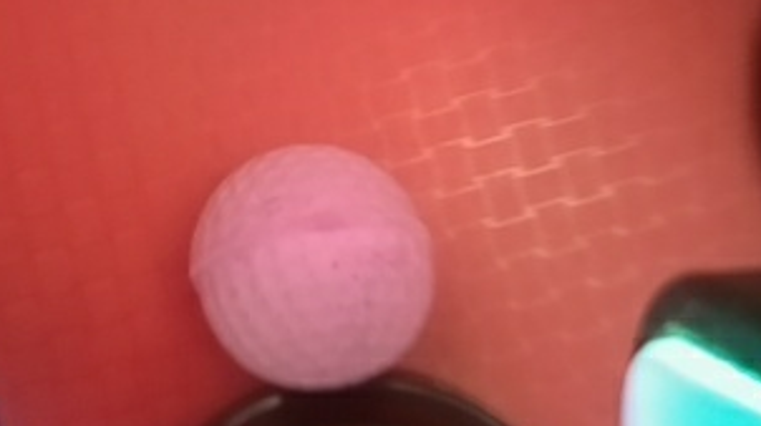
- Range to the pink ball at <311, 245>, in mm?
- 126 millimetres.
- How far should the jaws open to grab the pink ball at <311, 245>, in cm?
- 3.9 centimetres.
